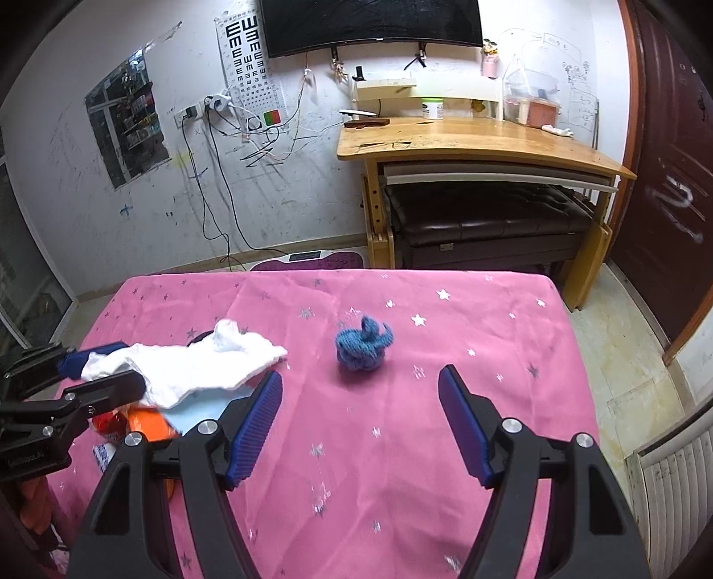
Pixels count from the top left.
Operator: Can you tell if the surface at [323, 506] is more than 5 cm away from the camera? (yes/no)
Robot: Yes
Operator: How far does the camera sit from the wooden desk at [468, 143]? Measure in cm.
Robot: I'd estimate 62.4 cm.
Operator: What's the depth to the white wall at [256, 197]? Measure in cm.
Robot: About 134.4 cm.
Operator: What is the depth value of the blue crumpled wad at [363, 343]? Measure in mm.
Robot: I'd estimate 168 mm.
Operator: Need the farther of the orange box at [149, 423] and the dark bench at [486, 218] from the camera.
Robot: The dark bench is further away.
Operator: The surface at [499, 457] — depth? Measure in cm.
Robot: About 6.2 cm from the camera.
